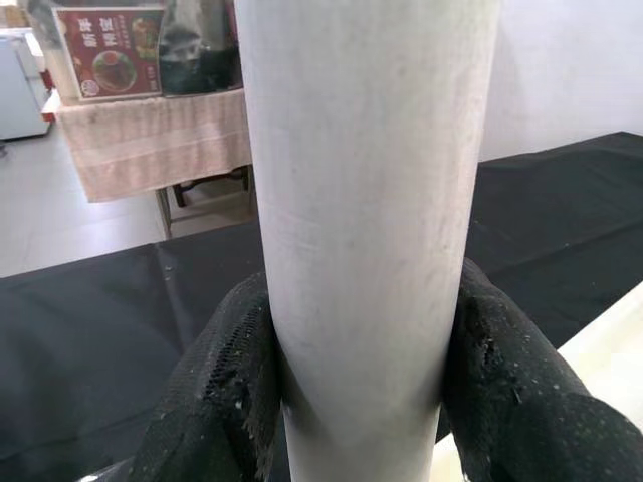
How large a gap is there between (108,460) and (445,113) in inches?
8.86

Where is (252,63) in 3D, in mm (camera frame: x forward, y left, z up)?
(57, 10, 24)

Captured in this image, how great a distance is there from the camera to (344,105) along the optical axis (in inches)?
2.04

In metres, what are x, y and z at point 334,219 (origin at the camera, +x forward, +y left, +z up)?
(0.056, -0.001, 0.002)

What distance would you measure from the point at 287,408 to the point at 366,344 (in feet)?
0.091

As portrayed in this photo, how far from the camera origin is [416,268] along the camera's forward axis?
0.059 meters

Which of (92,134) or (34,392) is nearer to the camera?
(34,392)

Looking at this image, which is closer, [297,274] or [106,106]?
[297,274]

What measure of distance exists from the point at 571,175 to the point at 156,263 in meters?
0.464

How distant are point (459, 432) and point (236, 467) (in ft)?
0.126

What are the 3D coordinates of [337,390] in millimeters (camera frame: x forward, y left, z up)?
(68, -2, -26)

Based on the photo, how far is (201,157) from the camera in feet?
3.407

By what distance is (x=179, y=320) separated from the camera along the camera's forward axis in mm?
279

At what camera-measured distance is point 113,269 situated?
33.0 cm

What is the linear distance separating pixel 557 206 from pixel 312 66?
434mm

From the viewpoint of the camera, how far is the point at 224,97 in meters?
0.995

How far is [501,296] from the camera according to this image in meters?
0.073

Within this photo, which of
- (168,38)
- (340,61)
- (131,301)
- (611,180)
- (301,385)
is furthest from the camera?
(168,38)

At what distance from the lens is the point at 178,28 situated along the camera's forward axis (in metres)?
0.870

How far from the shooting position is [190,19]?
87.2 cm

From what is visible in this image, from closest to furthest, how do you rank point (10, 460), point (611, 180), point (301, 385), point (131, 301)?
point (301, 385), point (10, 460), point (131, 301), point (611, 180)

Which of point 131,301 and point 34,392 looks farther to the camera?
point 131,301

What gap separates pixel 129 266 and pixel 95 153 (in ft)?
2.305
